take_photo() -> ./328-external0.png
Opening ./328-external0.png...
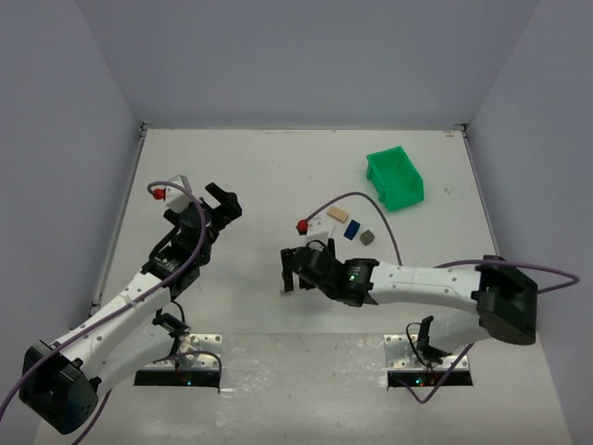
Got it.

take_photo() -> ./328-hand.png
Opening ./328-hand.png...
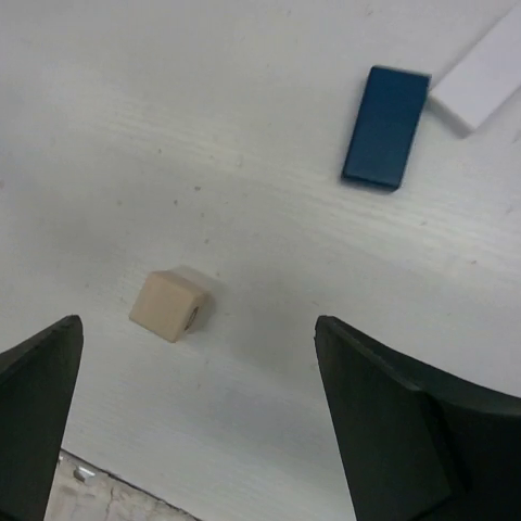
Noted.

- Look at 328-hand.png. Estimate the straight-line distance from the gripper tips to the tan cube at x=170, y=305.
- Approximately 7.8 centimetres
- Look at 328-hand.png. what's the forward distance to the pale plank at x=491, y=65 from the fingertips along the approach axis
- Approximately 12.9 centimetres
